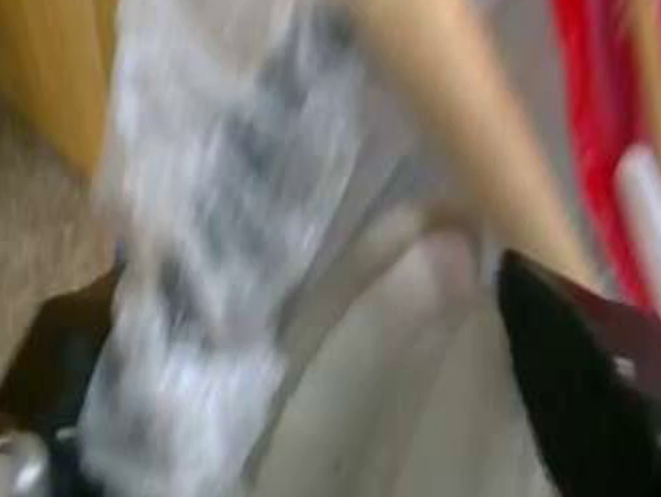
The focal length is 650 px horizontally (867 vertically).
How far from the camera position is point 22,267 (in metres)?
0.37

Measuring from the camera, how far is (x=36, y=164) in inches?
15.73

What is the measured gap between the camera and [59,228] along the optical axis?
387 millimetres

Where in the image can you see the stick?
[419, 42]

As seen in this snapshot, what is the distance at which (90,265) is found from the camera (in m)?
0.38

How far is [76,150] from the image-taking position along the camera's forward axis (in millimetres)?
387

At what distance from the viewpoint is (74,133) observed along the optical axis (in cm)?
37.7
